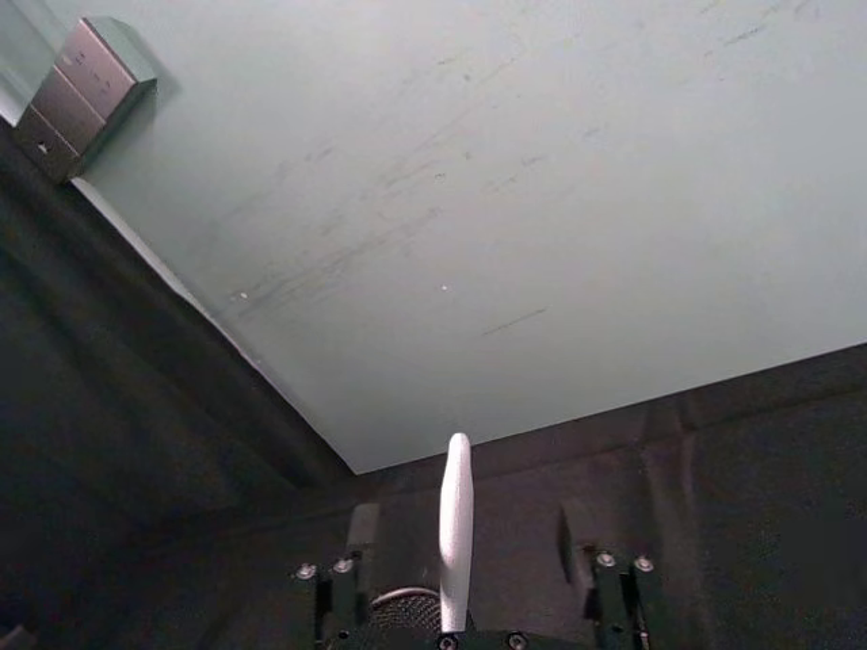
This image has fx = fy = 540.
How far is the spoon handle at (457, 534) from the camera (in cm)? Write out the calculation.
Real size ≈ 1.1 cm
Endpoints: (439, 534), (473, 534)
Size in pixels = 473 − 439 = 34 px
Depth = focal length × real size ÷ size in pixels = 540 × 1.1 ÷ 34 = 17.5 cm
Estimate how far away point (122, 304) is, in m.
0.86
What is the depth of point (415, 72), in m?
0.60
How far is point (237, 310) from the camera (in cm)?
91.4
